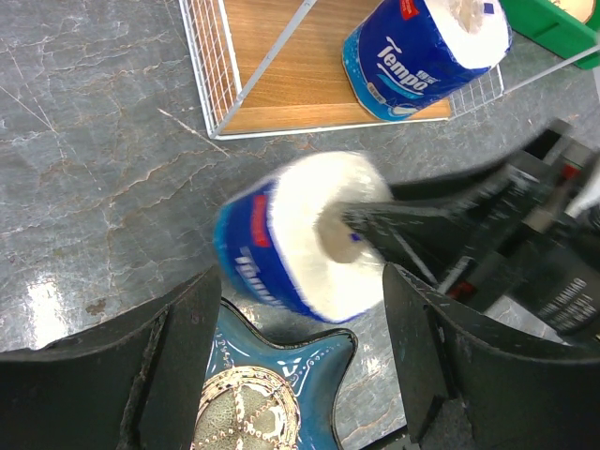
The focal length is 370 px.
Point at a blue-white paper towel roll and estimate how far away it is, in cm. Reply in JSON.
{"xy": [284, 243], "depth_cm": 21.4}
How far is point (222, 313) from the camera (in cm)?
27.0
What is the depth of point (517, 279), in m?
0.171
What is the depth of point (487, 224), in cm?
17.0
